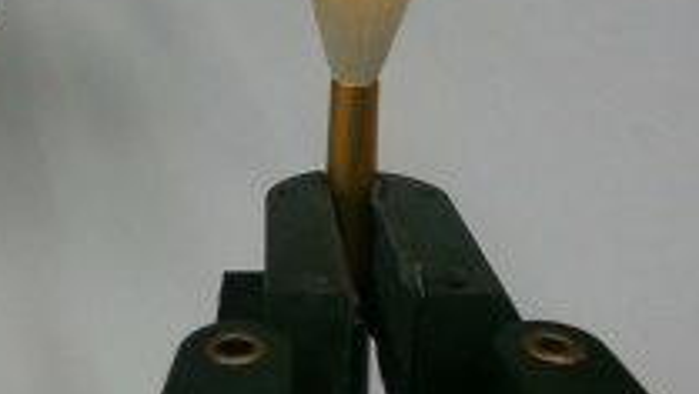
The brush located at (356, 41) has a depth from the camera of 8.1 centimeters.
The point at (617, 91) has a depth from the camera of 30.8 centimeters.
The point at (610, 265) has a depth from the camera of 25.2 centimeters.
